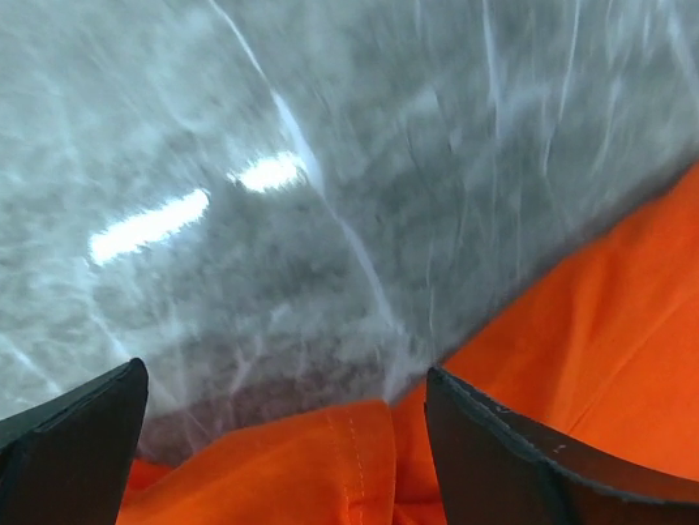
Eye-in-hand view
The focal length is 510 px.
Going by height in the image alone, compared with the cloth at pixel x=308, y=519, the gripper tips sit higher.
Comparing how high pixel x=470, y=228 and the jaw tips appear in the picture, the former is higher.
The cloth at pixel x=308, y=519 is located 0.047 m from the end effector's fingertips.
